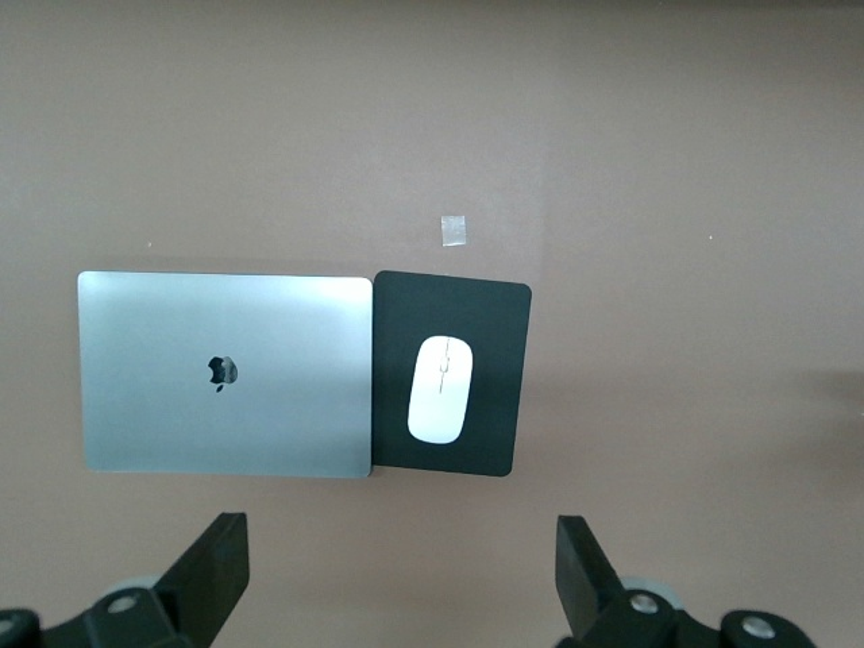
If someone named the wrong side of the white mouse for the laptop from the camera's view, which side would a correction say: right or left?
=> left
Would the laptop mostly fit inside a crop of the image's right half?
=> no
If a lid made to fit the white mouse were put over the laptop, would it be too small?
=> yes
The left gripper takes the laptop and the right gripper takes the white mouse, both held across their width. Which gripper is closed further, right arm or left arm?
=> right arm
